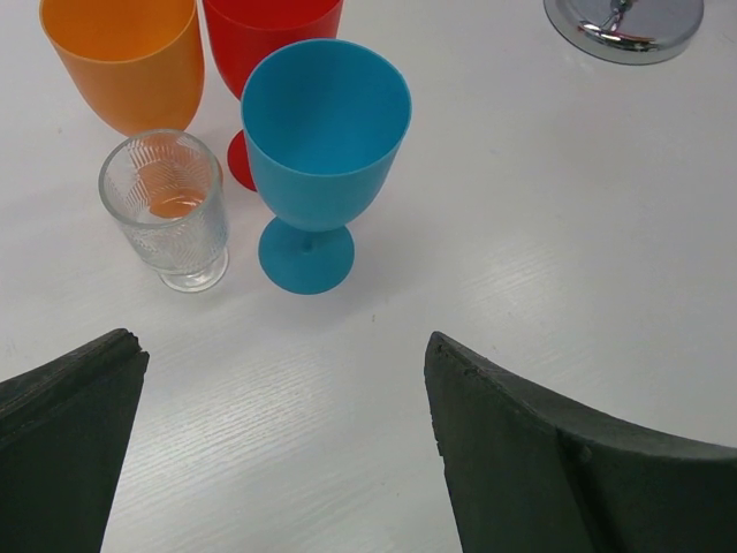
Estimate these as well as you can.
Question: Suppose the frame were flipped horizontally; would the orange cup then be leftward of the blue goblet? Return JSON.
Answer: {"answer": "no"}

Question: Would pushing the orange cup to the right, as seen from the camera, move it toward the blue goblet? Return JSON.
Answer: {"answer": "yes"}

